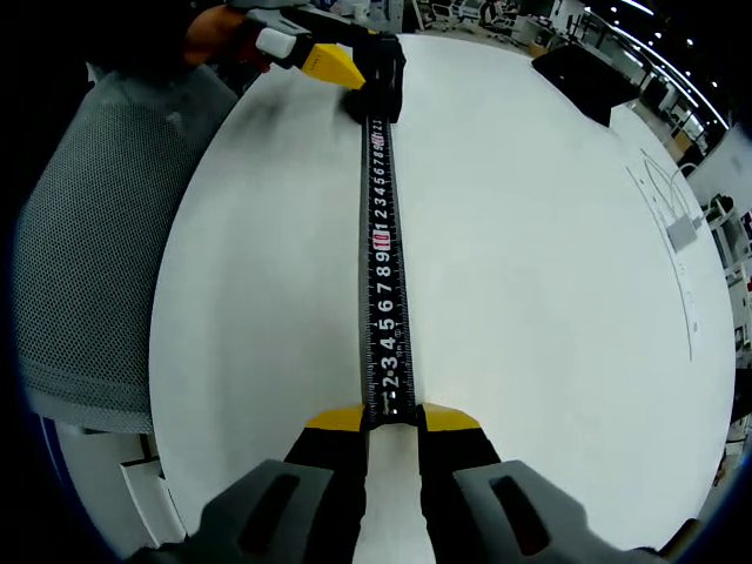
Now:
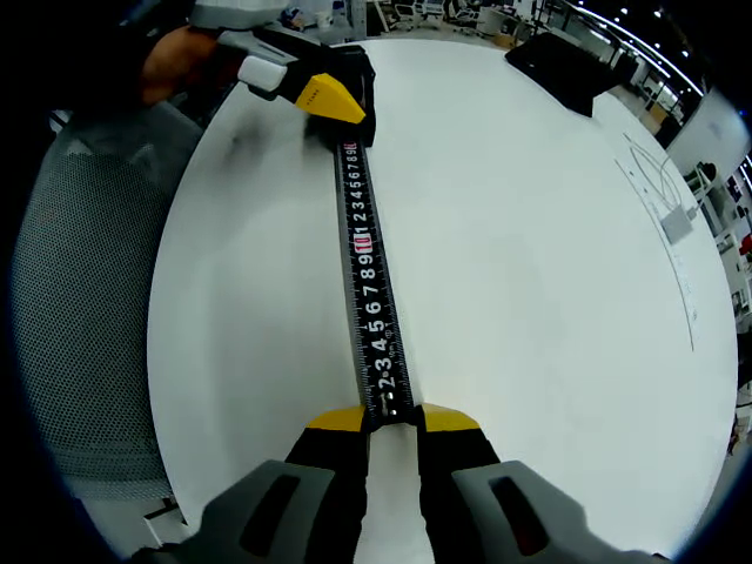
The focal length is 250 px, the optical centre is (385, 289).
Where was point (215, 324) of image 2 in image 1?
[231, 263]
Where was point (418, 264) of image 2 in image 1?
[429, 227]
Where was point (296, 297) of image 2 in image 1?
[313, 243]
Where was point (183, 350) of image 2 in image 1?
[194, 286]
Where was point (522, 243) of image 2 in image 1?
[527, 225]
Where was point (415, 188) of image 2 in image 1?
[433, 165]
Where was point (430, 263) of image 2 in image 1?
[440, 228]
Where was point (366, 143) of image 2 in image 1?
[391, 120]
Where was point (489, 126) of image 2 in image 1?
[508, 123]
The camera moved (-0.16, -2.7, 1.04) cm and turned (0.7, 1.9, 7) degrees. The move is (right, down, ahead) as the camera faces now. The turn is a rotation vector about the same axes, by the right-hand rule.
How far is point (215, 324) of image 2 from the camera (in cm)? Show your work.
Same point in image 1: (231, 263)
Lens distortion: too large to triangulate
Depth: about 14.1 cm
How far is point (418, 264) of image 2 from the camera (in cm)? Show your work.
Same point in image 1: (429, 227)
Lens distortion: small
Without the rotation = (429, 227) rotated by (-0.7, -1.9, -7) degrees = (413, 226)
Disparity in y = 226 - 264 = -38 px
Pixels from centre = 226 - 289 = -63 px
Depth = (focal length * move down - pixels from centre * move ahead) / disparity = (250 * (-2.7) - (-63) * 1.04) / (-38) = (-675 - (-65.52)) / (-38) = -609.48 / (-38) = 16.0 cm
